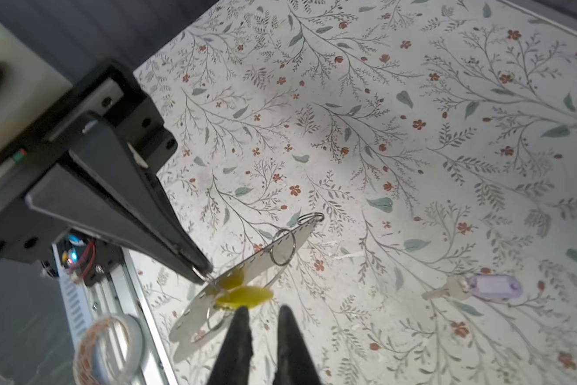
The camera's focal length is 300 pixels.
Determine if the lilac key at [487, 287] is positioned left of the end effector.
Answer: no
how much further does the gripper need to advance to be level with the lilac key at [487, 287]
Use a full sentence.
Answer: Along the gripper's pointing direction, the lilac key at [487, 287] lies ahead of the fingertips by 172 mm.
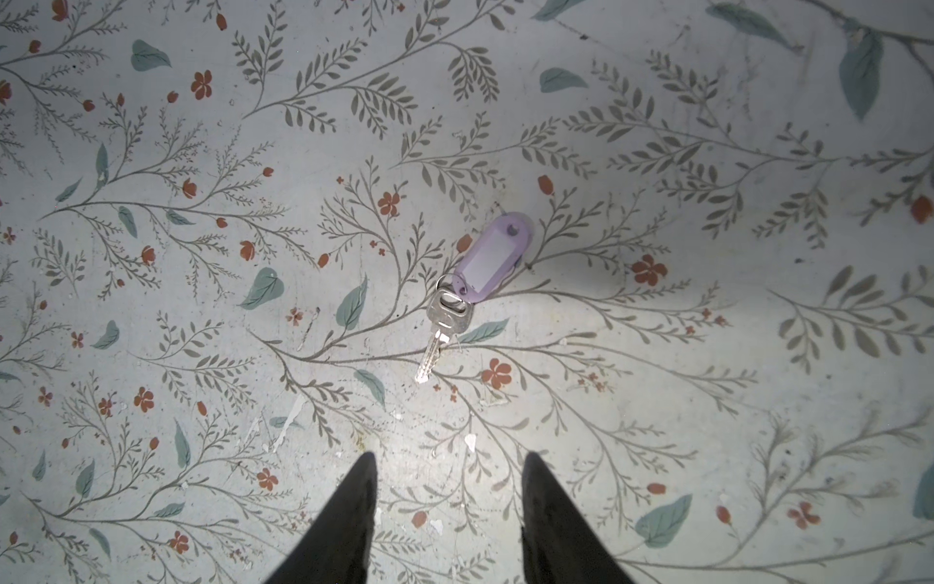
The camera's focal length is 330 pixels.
how much further does the gripper need to advance to be level with the lilac key at [449, 308]
Use a full sentence.
Answer: Along the gripper's pointing direction, the lilac key at [449, 308] lies ahead of the fingertips by 93 mm.
